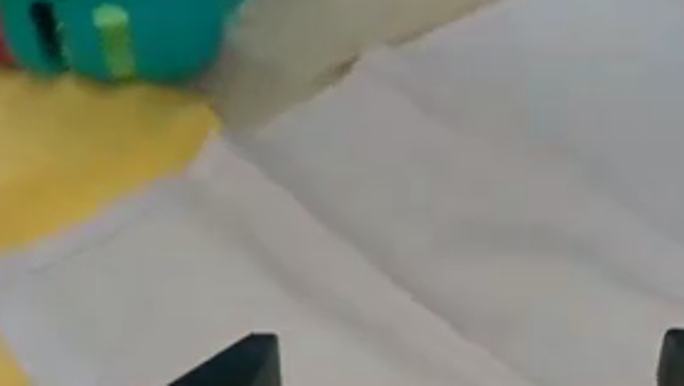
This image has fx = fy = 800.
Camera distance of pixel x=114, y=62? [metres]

It's about 0.357 metres away.

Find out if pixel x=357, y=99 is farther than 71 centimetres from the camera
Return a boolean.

false

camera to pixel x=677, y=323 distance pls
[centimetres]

Somewhere near 29.2 centimetres.

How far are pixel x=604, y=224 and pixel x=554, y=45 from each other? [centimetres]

roughly 14.0 centimetres

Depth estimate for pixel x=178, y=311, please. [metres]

I'd estimate 0.278 metres.

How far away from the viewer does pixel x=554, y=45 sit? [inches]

17.1 inches, roughly.

